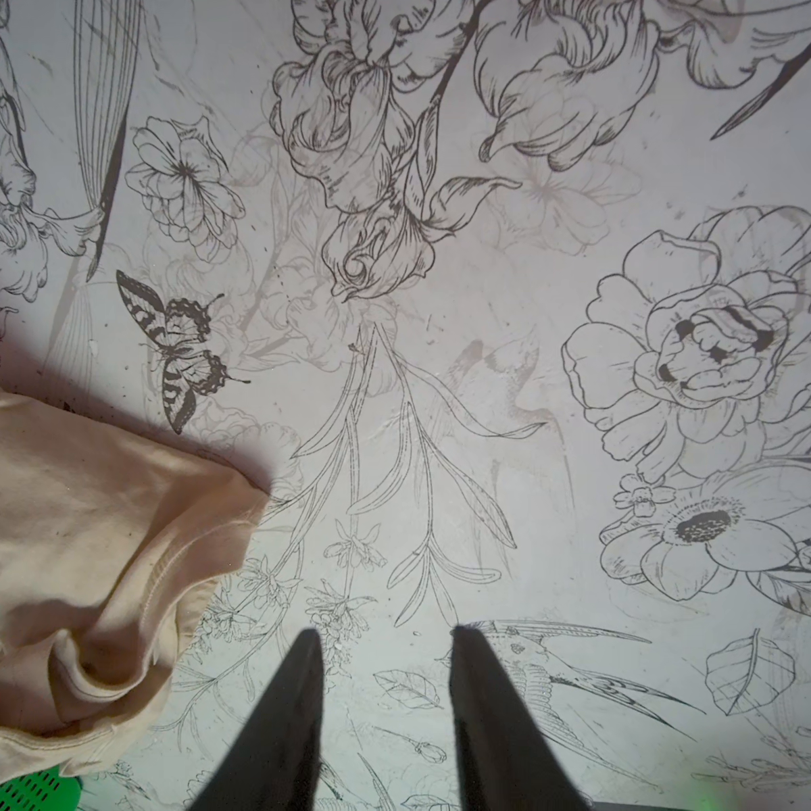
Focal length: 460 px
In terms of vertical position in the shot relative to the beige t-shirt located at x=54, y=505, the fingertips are further down.
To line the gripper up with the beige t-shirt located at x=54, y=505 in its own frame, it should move 7.4 inches left and 3.0 inches down.
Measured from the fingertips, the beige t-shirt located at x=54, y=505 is 9.6 inches away.
